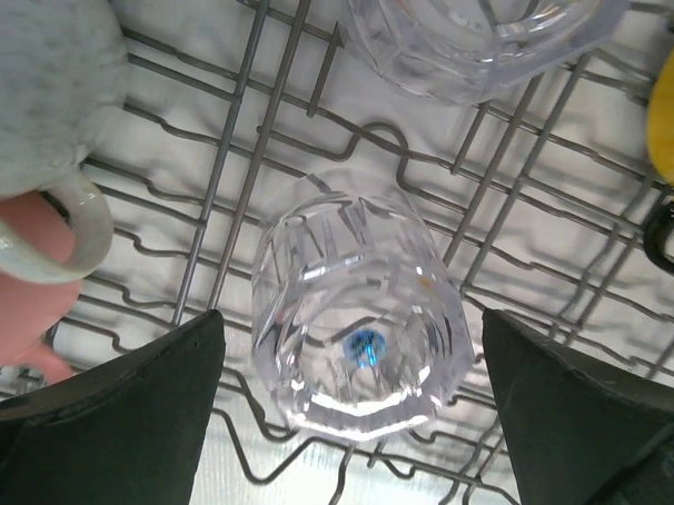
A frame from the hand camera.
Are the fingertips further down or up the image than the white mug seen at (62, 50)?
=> In the image, the fingertips appear further down.
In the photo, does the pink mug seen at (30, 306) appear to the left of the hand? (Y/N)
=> Y
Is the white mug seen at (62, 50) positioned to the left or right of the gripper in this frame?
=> I'd say left.
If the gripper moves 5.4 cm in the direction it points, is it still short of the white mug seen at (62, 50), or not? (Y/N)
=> N
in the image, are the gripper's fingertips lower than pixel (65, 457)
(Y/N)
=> N.
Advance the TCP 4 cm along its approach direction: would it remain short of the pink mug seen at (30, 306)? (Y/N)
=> N
